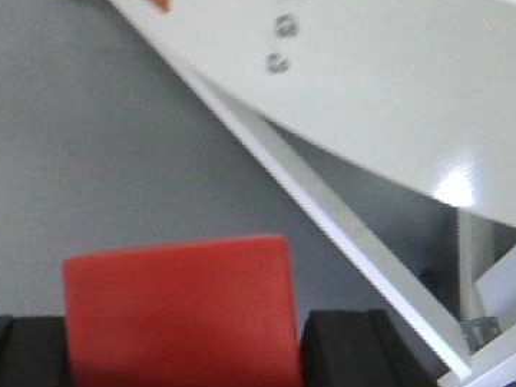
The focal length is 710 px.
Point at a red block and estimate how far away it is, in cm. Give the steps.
Location: (184, 356)
Endpoints: (72, 372), (298, 348)
Size in the image = sqrt((298 - 72)^2 + (372 - 348)^2) = 227 px
Physical size ≈ 3.4 cm
Distance = focal length * physical size / size in the image = 710 * 3.4 / 227 = 10.6 cm
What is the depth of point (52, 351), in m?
0.103
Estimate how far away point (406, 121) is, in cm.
52.6
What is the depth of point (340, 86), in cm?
53.7
